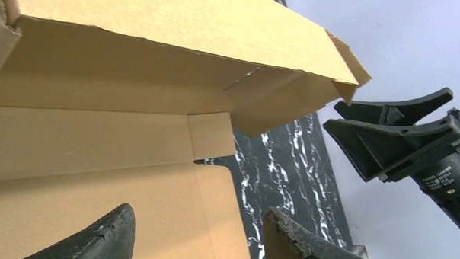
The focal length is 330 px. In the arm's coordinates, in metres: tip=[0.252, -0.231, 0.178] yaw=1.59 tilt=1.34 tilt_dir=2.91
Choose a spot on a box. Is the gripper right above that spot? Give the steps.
Box: pixel (86, 87)
Where the gripper would land: (47, 244)
Gap right in the picture ≈ -0.010 m (measured in the arm's xy plane; from this camera angle, the point appears right of the landing spot)
Gap up in the picture ≈ 0.116 m
Picture right, in the arm's axes = (cos(yaw), sin(yaw)) = (cos(1.59), sin(1.59)) = (-0.019, 1.000)
Picture up, in the arm's axes = (-sin(yaw), cos(yaw)) = (-1.000, -0.019)
Move = gap right · picture right + gap up · picture up = -0.010 · (-0.019, 1.000) + 0.116 · (-1.000, -0.019) = (-0.116, -0.012) m
Goal = tip + move = (0.252, -0.231) + (-0.116, -0.012) = (0.136, -0.243) m
Distance to move = √((-0.116)² + (-0.012)²) = 0.117 m
Lined up (within 0.02 m)? 0.117 ≥ 0.02, so no
